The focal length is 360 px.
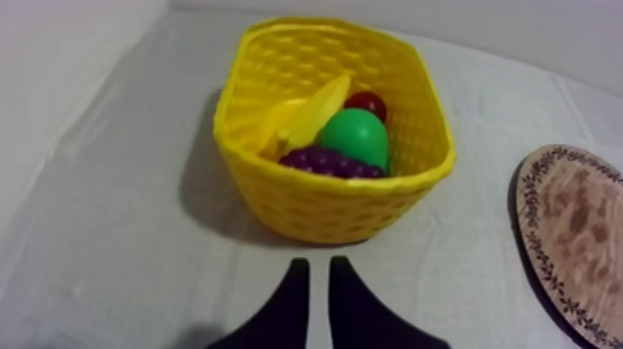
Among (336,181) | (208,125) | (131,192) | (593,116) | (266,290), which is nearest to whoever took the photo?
(336,181)

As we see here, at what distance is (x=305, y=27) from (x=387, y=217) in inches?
8.58

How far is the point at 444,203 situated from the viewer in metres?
0.348

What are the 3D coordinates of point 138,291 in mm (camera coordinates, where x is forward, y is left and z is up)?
(270, 148, -97)

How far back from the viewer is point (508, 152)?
0.398 metres

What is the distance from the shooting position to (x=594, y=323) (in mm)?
251

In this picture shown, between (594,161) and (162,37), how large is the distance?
2.267ft

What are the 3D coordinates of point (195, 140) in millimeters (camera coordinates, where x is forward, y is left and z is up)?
(384, 129, 42)

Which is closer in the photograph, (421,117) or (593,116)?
(421,117)

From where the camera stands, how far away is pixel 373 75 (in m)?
0.380

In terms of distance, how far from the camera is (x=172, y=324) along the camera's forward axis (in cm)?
25.6

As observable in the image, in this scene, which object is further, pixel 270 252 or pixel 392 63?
pixel 392 63

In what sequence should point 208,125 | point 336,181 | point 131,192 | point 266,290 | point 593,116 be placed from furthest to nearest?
point 593,116 > point 208,125 > point 131,192 > point 266,290 > point 336,181

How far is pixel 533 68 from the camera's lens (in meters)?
0.536

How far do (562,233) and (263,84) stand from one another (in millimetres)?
362

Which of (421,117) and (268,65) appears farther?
(268,65)

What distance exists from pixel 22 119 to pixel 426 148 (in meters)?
0.432

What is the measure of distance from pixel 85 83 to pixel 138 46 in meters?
0.124

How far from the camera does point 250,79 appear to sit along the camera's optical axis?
0.337m

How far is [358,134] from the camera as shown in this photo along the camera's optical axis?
0.321 metres

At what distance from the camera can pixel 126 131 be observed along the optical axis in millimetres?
389

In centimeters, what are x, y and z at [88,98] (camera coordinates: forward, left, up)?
(42.4, 31.2, 11.1)

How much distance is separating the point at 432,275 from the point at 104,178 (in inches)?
13.64
